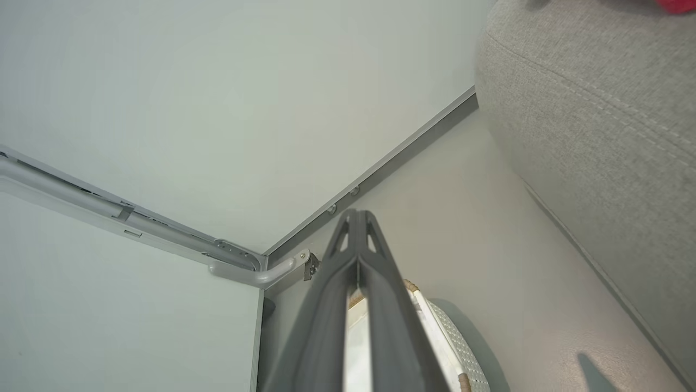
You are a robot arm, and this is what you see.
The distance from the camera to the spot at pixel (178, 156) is 62.0 cm.
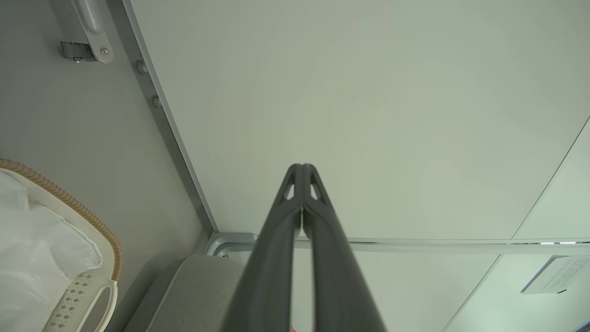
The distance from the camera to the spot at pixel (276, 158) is 67.5 cm.
